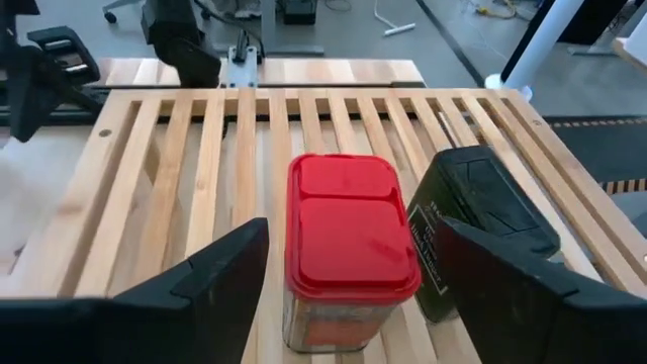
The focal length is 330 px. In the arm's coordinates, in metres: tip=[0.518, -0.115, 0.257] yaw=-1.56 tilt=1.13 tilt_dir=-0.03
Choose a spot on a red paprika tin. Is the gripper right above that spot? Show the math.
Red paprika tin: pixel (349, 249)
Going straight down, the gripper lands at: (352, 247)
Gap right in the image ≈ -0.001 m
Gap up in the image ≈ -0.001 m
Image right, in the arm's axes = (cos(yaw), sin(yaw)) = (cos(-1.56), sin(-1.56)) = (0.011, -1.000)
Image up, in the arm's axes = (-sin(yaw), cos(yaw)) = (1.000, 0.011)
Move = gap right × image right + gap up × image up = -0.001 × (0.011, -1.000) + (-0.001) × (1.000, 0.011) = (-0.001, 0.001) m
Goal = tip + move = (0.518, -0.115) + (-0.001, 0.001) = (0.517, -0.114) m
Length of the move = √((-0.001)² + 0.001²) = 0.001 m
Lined up (within 0.02 m)? 0.001 < 0.02, so yes
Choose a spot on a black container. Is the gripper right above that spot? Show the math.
Black container: pixel (497, 194)
Going straight down, the gripper lands at: (352, 247)
Gap right in the image ≈ 0.060 m
Gap up in the image ≈ 0.026 m
Image right, in the arm's axes = (cos(yaw), sin(yaw)) = (cos(-1.56), sin(-1.56)) = (0.011, -1.000)
Image up, in the arm's axes = (-sin(yaw), cos(yaw)) = (1.000, 0.011)
Move = gap right × image right + gap up × image up = 0.060 × (0.011, -1.000) + 0.026 × (1.000, 0.011) = (0.027, -0.060) m
Goal = tip + move = (0.518, -0.115) + (0.027, -0.060) = (0.545, -0.175) m
Length of the move = √(0.027² + (-0.060)²) = 0.066 m
Lined up (within 0.02 m)? 0.066 ≥ 0.02, so no
